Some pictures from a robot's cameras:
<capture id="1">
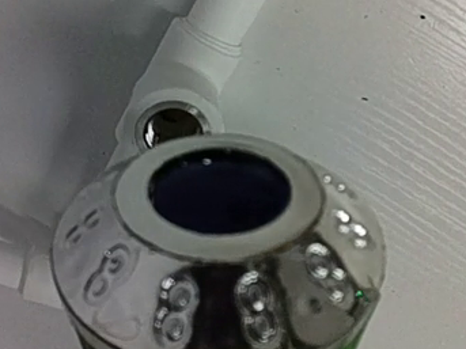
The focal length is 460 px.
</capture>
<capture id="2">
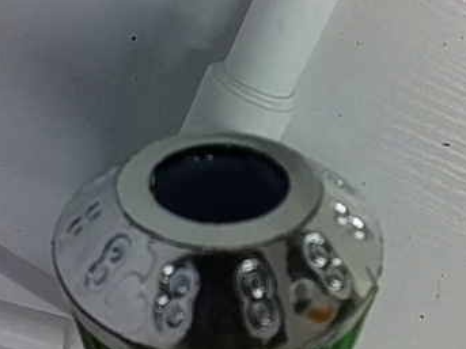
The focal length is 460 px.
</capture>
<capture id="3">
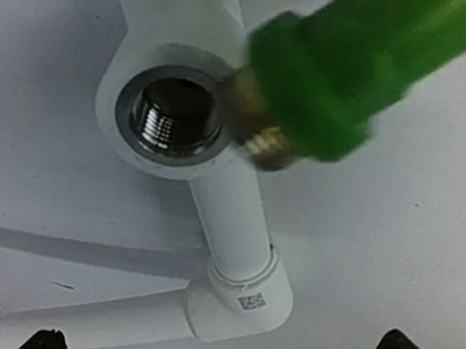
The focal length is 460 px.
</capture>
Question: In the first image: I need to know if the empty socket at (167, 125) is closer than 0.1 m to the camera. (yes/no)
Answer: no

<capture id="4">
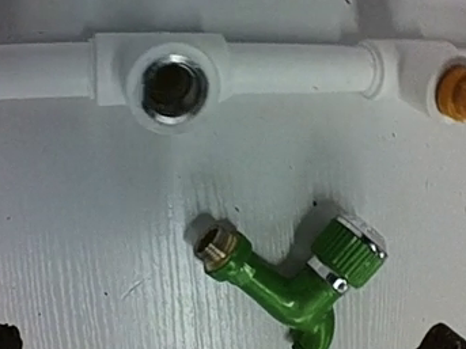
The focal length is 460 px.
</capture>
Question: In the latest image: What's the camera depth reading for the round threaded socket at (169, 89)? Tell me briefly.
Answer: Roughly 0.18 m from the viewpoint.

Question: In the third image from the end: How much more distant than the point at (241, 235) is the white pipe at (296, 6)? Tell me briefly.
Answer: 0.07 m behind.

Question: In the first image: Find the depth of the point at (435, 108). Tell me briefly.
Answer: Looks like 0.20 m.

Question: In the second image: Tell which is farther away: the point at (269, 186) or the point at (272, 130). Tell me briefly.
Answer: The point at (272, 130), by depth.

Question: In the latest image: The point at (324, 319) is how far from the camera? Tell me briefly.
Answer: 0.25 m or so.

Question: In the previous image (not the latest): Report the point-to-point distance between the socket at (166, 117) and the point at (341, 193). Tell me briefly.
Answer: 0.10 m or so.

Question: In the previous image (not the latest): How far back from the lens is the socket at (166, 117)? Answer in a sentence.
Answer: Its depth is about 0.11 m.

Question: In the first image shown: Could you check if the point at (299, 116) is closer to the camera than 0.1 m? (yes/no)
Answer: no

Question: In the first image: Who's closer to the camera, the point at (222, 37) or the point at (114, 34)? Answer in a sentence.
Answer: The point at (222, 37) is the nearer one.

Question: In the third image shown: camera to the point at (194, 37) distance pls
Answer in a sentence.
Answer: It's roughly 0.10 m from the lens.

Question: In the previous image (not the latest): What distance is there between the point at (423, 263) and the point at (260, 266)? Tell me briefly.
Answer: About 0.07 m apart.

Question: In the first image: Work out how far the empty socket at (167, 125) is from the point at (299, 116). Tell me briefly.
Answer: Just about 0.07 m.

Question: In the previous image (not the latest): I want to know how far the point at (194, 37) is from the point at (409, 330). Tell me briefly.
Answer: roughly 0.21 m

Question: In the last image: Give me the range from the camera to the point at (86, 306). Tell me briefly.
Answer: Maybe 0.23 m.

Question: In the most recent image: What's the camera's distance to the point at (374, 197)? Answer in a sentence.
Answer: The camera is 0.28 m from the point at (374, 197).

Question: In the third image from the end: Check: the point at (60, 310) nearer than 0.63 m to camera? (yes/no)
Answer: yes

